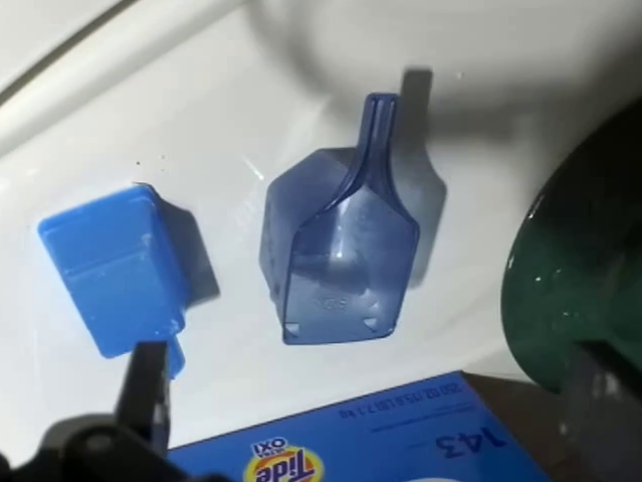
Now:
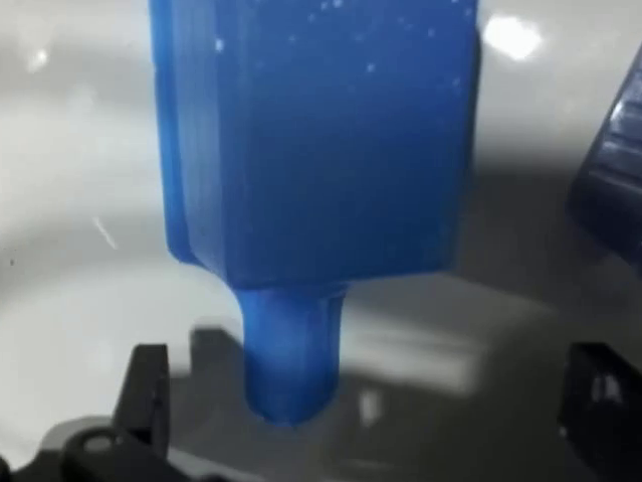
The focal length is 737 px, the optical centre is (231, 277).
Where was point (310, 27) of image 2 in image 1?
[94, 289]
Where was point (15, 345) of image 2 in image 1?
[35, 388]
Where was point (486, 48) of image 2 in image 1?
[194, 222]
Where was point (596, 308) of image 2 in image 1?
hidden
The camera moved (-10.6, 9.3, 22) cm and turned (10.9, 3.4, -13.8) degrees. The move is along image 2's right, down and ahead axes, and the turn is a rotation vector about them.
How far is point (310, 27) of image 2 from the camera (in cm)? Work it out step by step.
Match in image 1: (94, 289)
Lens distortion: small
Without the rotation = (94, 289) rotated by (-10.9, -3.4, 13.8) degrees = (30, 391)
Disparity in y = 391 − 27 = 364 px
Pixels from centre = 391 − 277 = 114 px
Depth = (focal length × move down − pixels from centre × move ahead) ÷ disparity = (737 × 9.3 − 114 × 22) ÷ 364 = (6854.1 − 2508) ÷ 364 = 4346.1 ÷ 364 = 11.9 cm
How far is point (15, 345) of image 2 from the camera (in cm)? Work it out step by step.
Match in image 1: (35, 388)
Lens distortion: small
Without the rotation = (35, 388) rotated by (-10.9, -3.4, 13.8) degrees = (-62, 480)
Disparity in y = 480 − 345 = 135 px
Pixels from centre = 480 − 277 = 203 px
Depth = (focal length × move down − pixels from centre × move ahead) ÷ disparity = (737 × 9.3 − 203 × 22) ÷ 135 = (6854.1 − 4466) ÷ 135 = 2388.1 ÷ 135 = 17.7 cm
